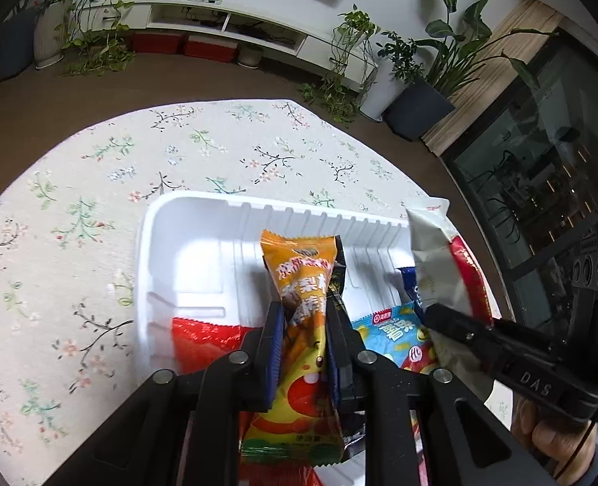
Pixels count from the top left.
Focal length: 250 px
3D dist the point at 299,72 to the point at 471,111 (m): 1.68
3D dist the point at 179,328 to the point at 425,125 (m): 2.32
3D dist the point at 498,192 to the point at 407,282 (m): 2.83
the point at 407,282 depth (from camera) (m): 0.24
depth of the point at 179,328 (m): 0.14
